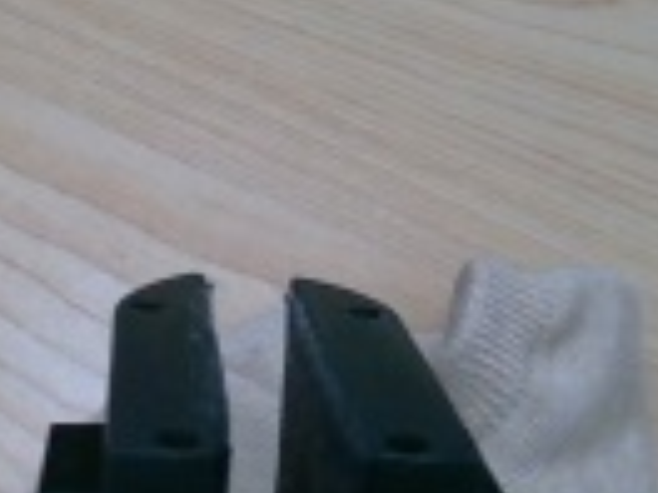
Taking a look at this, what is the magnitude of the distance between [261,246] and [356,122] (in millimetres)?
39

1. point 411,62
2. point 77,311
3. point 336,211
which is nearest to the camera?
point 77,311

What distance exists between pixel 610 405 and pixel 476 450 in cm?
10.0

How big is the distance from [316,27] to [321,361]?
0.548 feet

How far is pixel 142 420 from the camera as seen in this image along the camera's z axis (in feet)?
0.249

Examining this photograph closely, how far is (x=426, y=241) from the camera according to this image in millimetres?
203

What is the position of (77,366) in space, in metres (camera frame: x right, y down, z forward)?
(-0.043, 0.020, 0.178)

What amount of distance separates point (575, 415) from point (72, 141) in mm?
111

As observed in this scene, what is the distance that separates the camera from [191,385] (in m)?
0.081

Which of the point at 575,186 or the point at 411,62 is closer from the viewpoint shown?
the point at 575,186

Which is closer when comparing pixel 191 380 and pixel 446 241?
pixel 191 380

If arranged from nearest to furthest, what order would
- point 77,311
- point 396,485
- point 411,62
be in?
point 396,485
point 77,311
point 411,62

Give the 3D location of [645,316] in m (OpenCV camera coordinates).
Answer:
(0.053, 0.012, 0.196)

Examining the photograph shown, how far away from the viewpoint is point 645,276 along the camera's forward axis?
7.95 inches

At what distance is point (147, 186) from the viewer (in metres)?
0.208

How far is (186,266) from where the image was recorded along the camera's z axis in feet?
0.640

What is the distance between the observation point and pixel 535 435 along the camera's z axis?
15.7 cm

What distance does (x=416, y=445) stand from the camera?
0.254 ft

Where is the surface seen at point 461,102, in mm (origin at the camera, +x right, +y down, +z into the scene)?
(26, -29, 230)

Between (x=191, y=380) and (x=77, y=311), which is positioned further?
(x=77, y=311)

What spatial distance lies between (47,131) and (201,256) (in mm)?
46

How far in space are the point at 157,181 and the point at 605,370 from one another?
89 mm

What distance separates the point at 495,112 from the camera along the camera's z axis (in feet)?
0.752
